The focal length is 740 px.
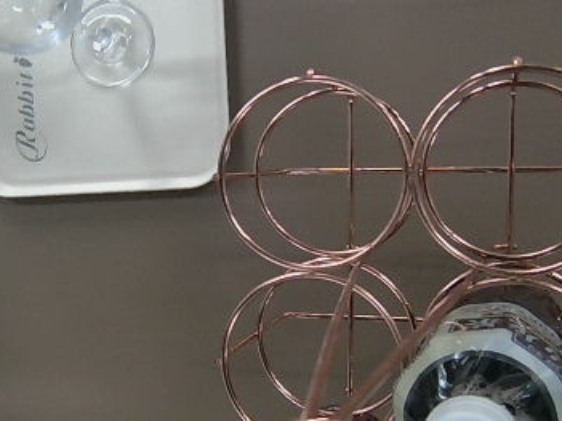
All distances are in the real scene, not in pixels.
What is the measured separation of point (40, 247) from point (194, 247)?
0.134 metres

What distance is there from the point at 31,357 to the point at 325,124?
31.0 centimetres

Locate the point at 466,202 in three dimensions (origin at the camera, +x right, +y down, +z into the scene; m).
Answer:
(0.133, -0.005, 0.542)

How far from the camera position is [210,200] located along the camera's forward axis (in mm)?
580

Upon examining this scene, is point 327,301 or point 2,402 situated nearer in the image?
point 327,301

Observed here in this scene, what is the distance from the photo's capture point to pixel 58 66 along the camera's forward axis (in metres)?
0.606

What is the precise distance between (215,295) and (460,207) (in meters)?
0.196

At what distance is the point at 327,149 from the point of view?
1.847ft

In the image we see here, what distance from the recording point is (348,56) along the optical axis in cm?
56.0

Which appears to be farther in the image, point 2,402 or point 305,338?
point 2,402

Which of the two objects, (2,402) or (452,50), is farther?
(2,402)

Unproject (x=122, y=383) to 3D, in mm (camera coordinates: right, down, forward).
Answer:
(-129, 140, 594)

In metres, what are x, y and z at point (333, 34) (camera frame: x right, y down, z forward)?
(0.039, -0.130, 0.562)

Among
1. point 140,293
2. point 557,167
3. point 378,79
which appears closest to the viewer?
point 557,167

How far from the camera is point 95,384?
1.965 ft

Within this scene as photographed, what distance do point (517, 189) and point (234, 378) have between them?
0.833 ft

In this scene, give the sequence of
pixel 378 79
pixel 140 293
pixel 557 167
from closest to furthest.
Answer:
pixel 557 167
pixel 378 79
pixel 140 293

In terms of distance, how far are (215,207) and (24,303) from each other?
0.605ft

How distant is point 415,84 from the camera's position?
1.805 ft

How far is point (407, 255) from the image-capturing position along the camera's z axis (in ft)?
1.806

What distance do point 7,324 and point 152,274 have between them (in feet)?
0.453

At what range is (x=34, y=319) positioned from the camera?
610 millimetres

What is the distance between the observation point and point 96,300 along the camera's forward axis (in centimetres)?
59.9
